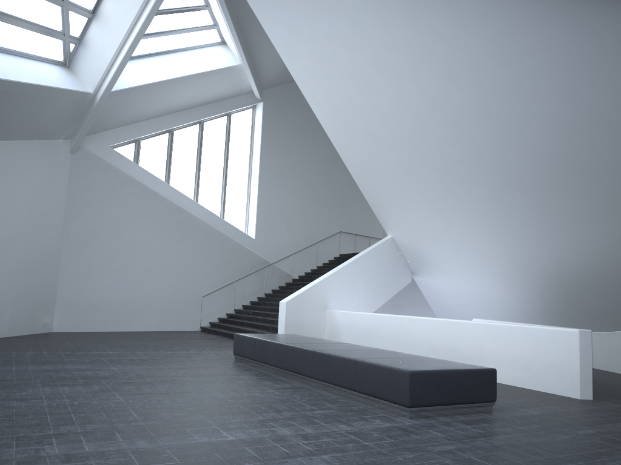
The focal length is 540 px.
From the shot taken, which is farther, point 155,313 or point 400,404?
point 155,313

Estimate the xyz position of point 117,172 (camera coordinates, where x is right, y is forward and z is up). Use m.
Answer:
(-6.46, 18.05, 2.01)

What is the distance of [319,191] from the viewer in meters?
24.9

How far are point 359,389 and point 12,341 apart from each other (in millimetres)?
9838

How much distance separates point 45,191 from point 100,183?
7.22 ft

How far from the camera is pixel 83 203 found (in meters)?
17.2

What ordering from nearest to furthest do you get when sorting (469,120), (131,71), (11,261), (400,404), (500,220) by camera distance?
1. (400,404)
2. (469,120)
3. (500,220)
4. (11,261)
5. (131,71)

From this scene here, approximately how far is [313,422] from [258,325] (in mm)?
11288

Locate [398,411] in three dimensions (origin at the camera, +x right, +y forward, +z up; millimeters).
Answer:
(1081, 6587, -2195)

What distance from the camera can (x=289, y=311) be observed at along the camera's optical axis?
14266 millimetres

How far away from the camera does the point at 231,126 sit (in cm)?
2228

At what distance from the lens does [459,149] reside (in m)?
11.8

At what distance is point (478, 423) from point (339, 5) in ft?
27.7

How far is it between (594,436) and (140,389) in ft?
18.8

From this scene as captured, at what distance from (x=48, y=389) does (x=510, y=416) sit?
6.08 meters

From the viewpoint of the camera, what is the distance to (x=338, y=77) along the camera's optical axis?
13229 millimetres

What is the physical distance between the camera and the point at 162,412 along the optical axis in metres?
6.16

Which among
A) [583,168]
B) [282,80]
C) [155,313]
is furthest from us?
[282,80]

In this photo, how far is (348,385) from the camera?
7525 millimetres

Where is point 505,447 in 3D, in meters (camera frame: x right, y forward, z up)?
(1.92, 5.31, -2.13)

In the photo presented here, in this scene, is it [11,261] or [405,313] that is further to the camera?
[405,313]

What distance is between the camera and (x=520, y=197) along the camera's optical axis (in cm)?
1146
